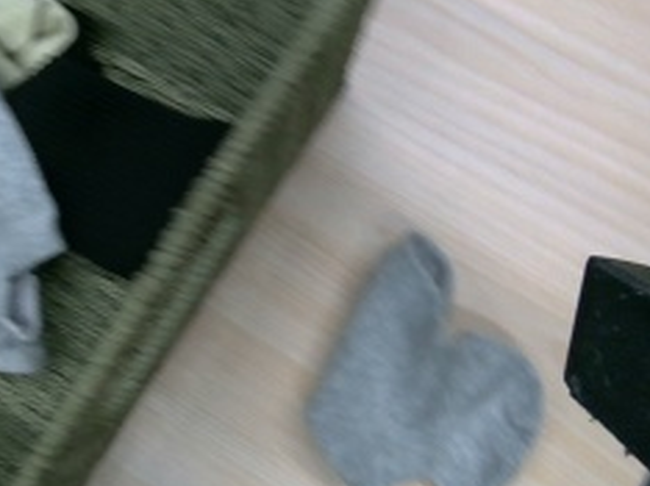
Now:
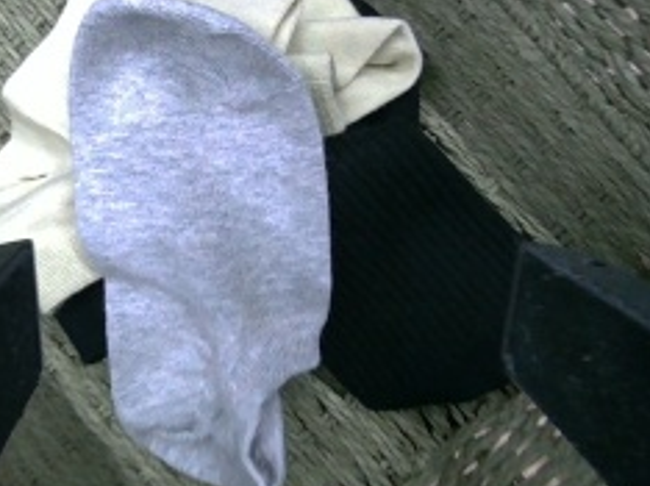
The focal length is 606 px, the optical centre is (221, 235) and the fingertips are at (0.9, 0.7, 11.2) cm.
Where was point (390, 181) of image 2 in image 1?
[67, 105]
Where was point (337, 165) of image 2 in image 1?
[20, 101]
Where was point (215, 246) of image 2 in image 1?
out of view
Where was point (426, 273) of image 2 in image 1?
[116, 159]
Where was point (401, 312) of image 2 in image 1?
[109, 192]
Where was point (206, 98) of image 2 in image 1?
out of view
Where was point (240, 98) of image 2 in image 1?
out of view
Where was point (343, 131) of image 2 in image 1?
[26, 82]
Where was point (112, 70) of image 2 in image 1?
out of view
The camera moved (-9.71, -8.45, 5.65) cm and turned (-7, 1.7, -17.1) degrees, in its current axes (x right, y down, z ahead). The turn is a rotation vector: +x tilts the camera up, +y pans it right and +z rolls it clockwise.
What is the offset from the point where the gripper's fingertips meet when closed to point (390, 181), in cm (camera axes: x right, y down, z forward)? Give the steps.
Match in image 1: (67, 105)
Lens distortion: small
Corrected for the turn = (67, 105) rotated by (7, -1.7, 17.1) degrees = (100, -20)
Disparity in x = 100 - 390 = -290 px
Pixels from centre = 100 - 221 = -121 px
Depth = (focal length × move right - pixels from centre × move ahead) / disparity = (606 × (-9.71) - (-121) × 5.65) / (-290) = (-5884.26 - (-683.65)) / (-290) = -5200.61 / (-290) = 17.9 cm
Right of the camera = (x - centre x) × depth / focal length = (390 - 221) × 17.9 / 606 = 5.0 cm
Down from the camera = (y - centre y) × depth / focal length = (181 - 235) × 17.9 / 606 = -1.6 cm
From the fingertips = (right, down, depth) - fingertips = (5.0, -1.6, 17.9) - (0.9, 0.7, 11.2) = (4.1, -2.3, 6.7) cm
If I closed now, would that point be between the fingertips? no
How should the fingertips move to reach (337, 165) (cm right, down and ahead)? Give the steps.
Match in image 1: (20, 101)
Lens distortion: small
Corrected for the turn = (20, 101) rotated by (7, -1.7, 17.1) degrees = (54, -40)
Disparity in x = 54 - 337 = -283 px
Pixels from centre = 54 - 221 = -167 px
Depth = (focal length × move right - pixels from centre × move ahead) / disparity = (606 × (-9.71) - (-167) × 5.65) / (-283) = (-5884.26 - (-943.55)) / (-283) = -4940.71 / (-283) = 17.5 cm
Right of the camera = (x - centre x) × depth / focal length = (337 - 221) × 17.5 / 606 = 3.3 cm
Down from the camera = (y - centre y) × depth / focal length = (165 - 235) × 17.5 / 606 = -2.0 cm
From the fingertips = (right, down, depth) - fingertips = (3.3, -2.0, 17.5) - (0.9, 0.7, 11.2) = (2.4, -2.7, 6.3) cm
If I closed now, would that point be between the fingertips? no
